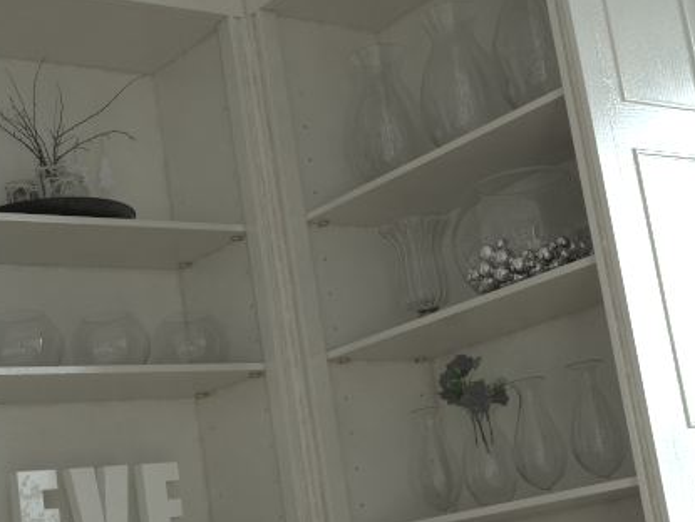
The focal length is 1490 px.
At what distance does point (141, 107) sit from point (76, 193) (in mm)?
577

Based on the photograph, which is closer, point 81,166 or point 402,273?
point 402,273

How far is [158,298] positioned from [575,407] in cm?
115

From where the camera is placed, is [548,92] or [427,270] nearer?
[548,92]

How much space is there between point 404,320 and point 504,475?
0.54 meters

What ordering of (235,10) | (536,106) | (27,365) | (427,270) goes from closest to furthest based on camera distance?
(536,106) → (27,365) → (427,270) → (235,10)

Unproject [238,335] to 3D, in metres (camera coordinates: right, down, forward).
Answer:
(-0.26, 0.18, 3.48)

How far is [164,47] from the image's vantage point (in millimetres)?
3642

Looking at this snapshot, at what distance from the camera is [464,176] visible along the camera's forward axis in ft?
10.7

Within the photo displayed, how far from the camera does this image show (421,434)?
131 inches

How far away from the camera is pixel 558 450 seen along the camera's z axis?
3.03 meters

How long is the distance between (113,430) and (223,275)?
45 centimetres

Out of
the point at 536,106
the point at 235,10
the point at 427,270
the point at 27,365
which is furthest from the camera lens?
the point at 235,10

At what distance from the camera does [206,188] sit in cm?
360

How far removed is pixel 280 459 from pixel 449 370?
43 centimetres

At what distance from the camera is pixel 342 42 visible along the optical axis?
3672mm

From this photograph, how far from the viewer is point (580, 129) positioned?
8.91 ft

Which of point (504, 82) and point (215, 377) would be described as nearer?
point (504, 82)

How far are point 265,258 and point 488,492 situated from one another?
2.39ft

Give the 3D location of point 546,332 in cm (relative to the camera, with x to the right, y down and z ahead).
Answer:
(44, 16, 328)

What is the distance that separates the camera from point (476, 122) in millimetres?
3196

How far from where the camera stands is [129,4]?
11.0ft

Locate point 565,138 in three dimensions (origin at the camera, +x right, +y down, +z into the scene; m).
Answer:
(0.45, -0.25, 3.09)
